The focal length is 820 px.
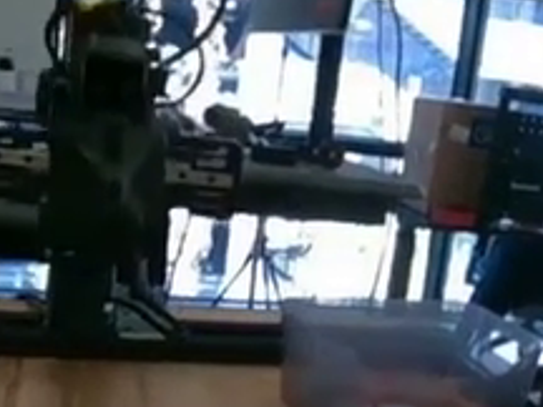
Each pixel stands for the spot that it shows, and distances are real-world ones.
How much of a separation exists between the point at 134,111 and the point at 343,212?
589 millimetres

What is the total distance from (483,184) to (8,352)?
80.21 inches

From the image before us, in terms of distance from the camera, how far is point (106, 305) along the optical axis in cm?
74.4

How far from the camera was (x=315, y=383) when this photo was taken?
1.998 ft

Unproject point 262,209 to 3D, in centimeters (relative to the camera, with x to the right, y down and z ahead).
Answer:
(-1.0, 1.1, 112.4)

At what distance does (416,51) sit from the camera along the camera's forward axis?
3.908 metres

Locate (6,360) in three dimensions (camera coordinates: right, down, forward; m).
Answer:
(-0.230, 0.138, 0.711)

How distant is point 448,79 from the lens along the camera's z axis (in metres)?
3.945

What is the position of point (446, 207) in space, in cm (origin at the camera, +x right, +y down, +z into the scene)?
(55.5, 1.5, 257.8)

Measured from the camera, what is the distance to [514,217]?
253.5 centimetres

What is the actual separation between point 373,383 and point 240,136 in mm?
206

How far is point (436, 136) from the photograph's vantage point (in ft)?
8.424

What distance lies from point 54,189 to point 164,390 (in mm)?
218

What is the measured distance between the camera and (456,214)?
2573 mm

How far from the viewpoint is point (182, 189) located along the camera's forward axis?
1.930 feet

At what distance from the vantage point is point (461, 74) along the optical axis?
3.920 metres

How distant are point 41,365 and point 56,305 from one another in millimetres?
57
